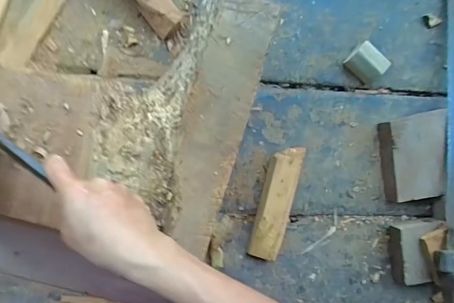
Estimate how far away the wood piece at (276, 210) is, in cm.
59.4
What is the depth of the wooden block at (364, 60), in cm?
59.8
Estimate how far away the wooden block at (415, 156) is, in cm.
61.2
